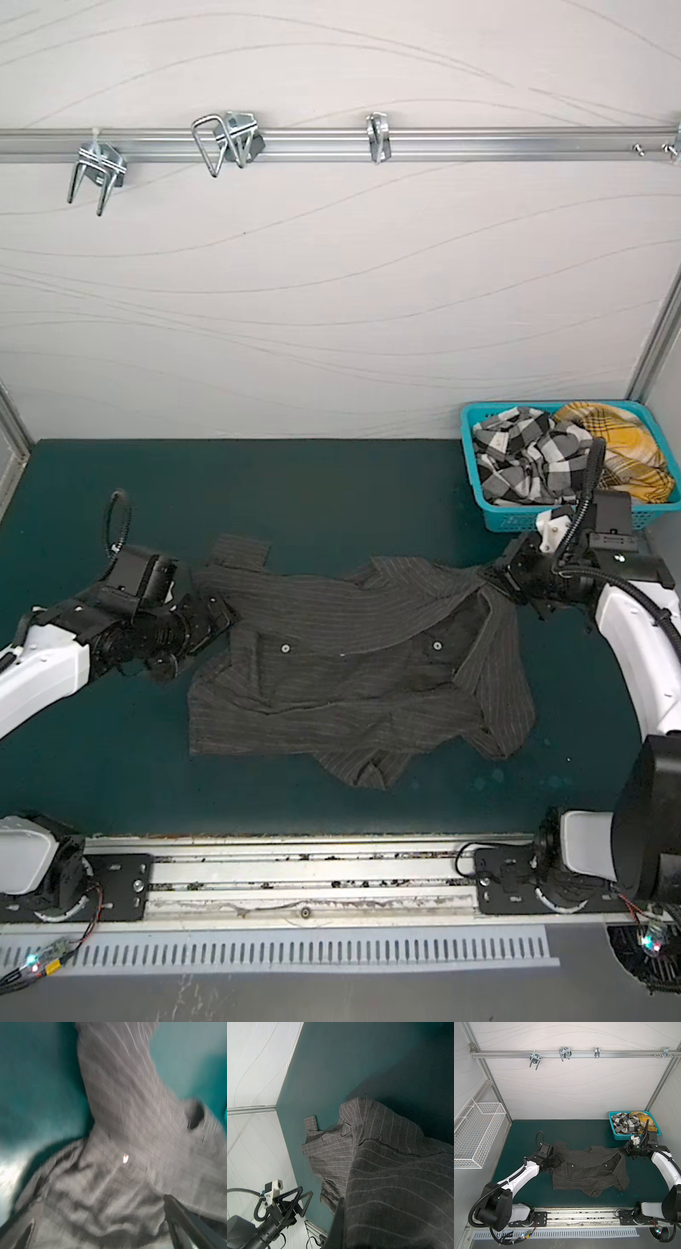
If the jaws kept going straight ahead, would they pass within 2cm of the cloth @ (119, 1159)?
no

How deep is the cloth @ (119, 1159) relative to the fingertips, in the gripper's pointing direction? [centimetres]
8.2

